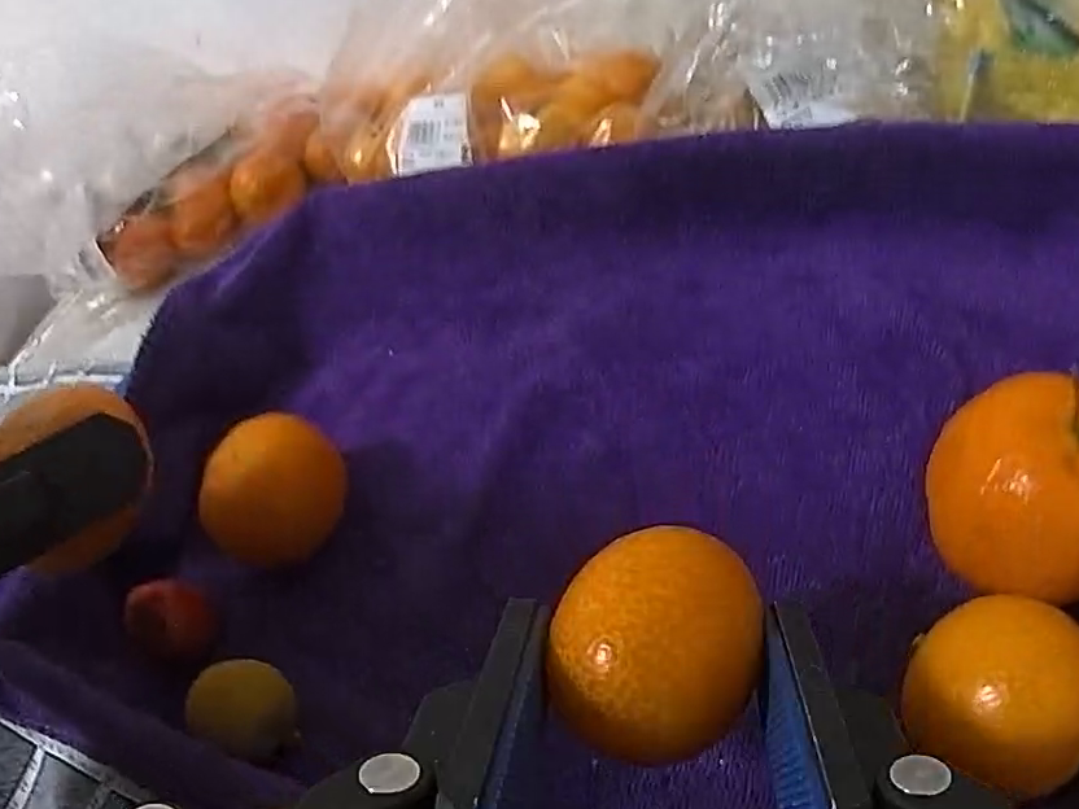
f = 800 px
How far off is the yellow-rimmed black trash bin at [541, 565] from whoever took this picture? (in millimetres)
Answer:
No yellow-rimmed black trash bin in view
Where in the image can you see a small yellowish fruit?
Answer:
[239, 711]
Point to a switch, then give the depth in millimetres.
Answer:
No switch in view
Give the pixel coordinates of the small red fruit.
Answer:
[171, 617]
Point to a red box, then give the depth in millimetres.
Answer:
Not found
